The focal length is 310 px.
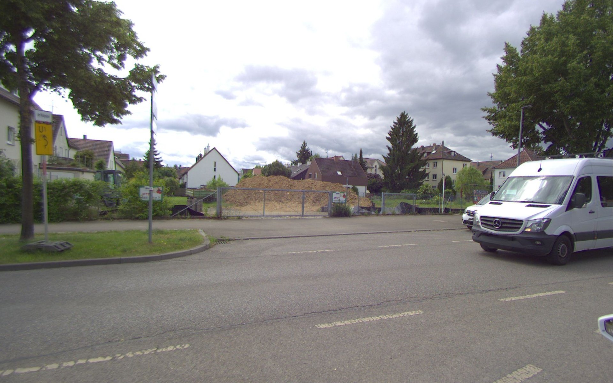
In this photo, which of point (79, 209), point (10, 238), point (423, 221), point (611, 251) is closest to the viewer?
point (10, 238)

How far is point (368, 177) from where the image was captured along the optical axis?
79.8 metres

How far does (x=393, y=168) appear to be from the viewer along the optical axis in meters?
73.4

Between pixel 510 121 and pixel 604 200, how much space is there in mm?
11741

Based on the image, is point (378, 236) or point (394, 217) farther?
point (394, 217)

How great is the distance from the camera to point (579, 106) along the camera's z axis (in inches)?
591

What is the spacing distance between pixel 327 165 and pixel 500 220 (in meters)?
58.7

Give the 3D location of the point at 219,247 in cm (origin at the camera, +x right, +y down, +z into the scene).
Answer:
(-233, 136, 821)

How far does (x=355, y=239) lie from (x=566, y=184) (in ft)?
21.4

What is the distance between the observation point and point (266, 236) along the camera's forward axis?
10.1m

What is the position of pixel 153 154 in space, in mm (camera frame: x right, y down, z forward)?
(-34445, -8322, 69725)

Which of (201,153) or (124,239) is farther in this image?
(201,153)

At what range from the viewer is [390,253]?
7.87m

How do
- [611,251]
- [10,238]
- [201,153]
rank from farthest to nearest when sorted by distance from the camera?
1. [201,153]
2. [611,251]
3. [10,238]

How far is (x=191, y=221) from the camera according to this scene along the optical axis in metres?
12.0

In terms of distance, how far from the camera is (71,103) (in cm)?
839

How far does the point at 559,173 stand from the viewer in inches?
309

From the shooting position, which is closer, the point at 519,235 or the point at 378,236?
the point at 519,235

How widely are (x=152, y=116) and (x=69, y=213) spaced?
6350mm

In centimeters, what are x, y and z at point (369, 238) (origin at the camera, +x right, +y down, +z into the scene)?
(199, 140, 1026)

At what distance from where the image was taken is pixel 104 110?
8012 millimetres

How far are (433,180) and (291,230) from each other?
71.6 meters

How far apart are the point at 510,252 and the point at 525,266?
5.09 ft
